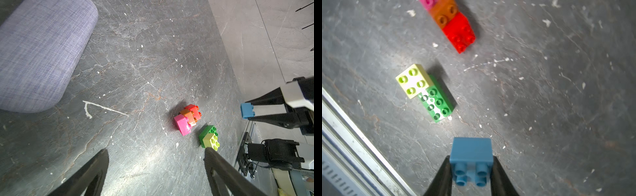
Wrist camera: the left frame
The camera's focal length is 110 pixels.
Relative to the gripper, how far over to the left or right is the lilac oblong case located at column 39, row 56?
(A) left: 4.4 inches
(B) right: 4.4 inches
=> A
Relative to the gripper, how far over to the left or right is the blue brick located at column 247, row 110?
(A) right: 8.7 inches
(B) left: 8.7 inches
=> A
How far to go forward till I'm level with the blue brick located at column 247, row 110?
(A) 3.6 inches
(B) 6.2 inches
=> B
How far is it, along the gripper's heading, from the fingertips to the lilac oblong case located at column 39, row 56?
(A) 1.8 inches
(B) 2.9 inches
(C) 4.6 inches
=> A
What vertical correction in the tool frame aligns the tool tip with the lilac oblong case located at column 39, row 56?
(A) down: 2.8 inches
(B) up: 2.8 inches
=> B
